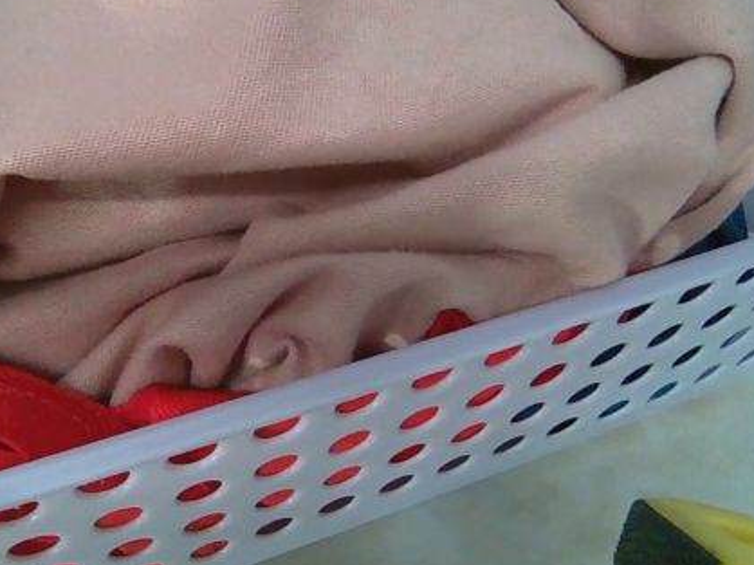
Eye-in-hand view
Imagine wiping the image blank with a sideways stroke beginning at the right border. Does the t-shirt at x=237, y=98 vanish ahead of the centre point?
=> no
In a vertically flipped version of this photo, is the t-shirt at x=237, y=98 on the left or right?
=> left
